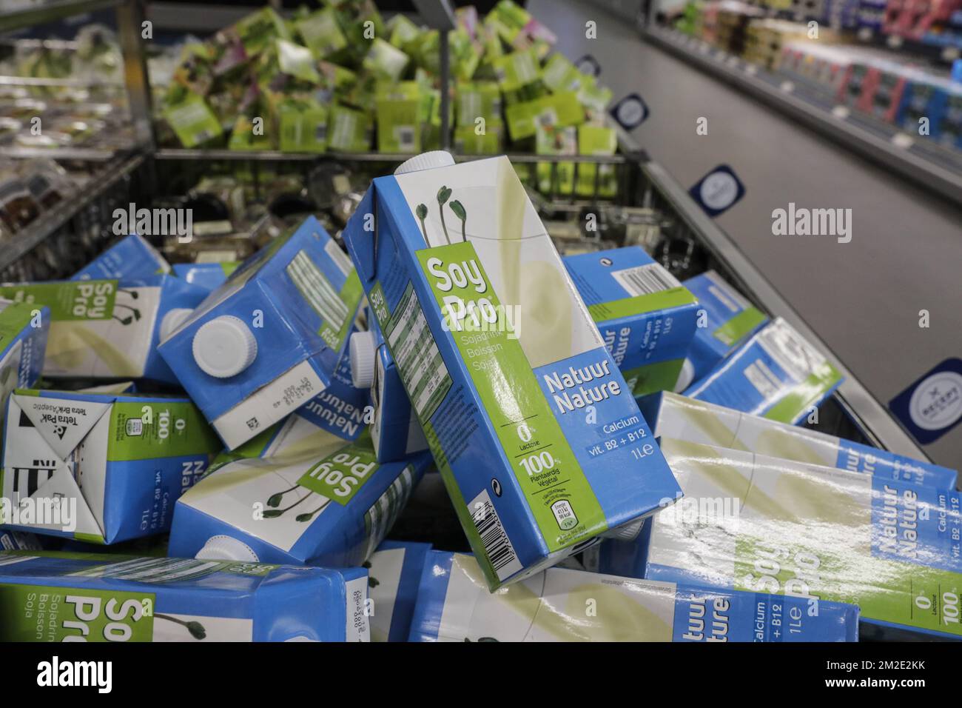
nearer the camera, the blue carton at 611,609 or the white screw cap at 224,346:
The blue carton.
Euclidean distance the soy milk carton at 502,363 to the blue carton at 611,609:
4.6 inches.
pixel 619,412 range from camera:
18.1 inches.
